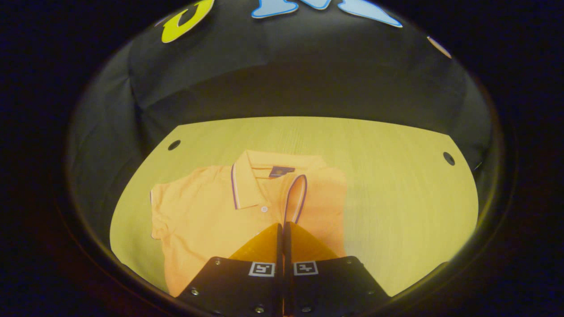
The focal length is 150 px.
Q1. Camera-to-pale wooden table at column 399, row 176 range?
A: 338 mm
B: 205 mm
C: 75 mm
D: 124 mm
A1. B

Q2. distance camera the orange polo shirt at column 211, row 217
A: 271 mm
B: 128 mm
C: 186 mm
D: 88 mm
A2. C

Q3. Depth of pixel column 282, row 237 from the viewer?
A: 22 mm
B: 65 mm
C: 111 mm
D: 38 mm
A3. C

